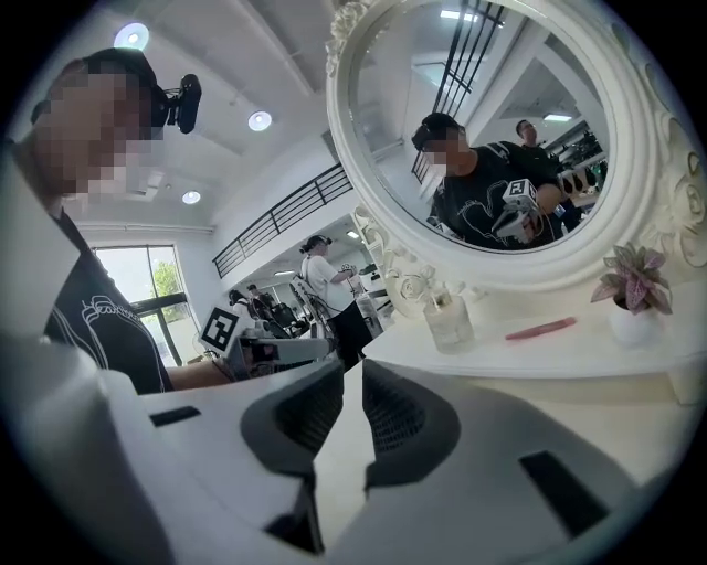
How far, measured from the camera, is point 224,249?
15.374ft

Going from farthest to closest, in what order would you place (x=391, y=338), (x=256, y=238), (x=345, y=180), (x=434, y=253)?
(x=256, y=238) > (x=345, y=180) > (x=391, y=338) > (x=434, y=253)

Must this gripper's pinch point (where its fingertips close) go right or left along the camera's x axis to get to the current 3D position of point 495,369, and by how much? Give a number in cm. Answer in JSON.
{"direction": "right", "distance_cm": 18.6}

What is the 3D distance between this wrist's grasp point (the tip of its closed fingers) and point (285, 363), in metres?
0.145

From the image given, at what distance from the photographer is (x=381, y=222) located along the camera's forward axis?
0.347m

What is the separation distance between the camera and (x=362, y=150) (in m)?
0.337

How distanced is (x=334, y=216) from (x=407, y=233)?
3724mm

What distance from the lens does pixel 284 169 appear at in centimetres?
380.1

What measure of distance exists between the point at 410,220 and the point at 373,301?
5.537 ft

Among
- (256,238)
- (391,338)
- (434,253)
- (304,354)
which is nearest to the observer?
(304,354)

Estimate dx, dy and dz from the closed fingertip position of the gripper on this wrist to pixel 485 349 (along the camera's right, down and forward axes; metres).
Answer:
(0.199, 0.049, 0.089)

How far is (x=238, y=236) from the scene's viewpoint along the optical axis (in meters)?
4.446

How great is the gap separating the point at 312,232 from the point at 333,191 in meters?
1.104

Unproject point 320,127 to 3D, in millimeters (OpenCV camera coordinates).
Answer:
(-860, -3976, 3418)

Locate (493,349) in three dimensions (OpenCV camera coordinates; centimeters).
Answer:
(19.8, 10.0, 18.7)

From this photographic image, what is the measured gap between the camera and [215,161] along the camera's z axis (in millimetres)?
3311

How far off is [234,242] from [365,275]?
4379 mm

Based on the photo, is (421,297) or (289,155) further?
(289,155)

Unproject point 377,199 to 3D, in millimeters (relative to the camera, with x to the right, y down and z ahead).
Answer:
(49, -169, 330)

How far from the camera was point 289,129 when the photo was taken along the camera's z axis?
11.221 feet

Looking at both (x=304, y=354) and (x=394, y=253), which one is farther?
(x=394, y=253)

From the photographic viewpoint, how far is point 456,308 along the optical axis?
0.225 meters

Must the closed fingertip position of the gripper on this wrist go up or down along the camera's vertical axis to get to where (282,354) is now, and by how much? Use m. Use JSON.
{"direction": "down", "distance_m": 0.049}

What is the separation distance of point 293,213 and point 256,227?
49.68 inches

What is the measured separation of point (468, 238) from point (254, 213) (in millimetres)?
5291

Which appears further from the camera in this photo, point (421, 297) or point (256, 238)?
point (256, 238)

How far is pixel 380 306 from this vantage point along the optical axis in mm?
1901
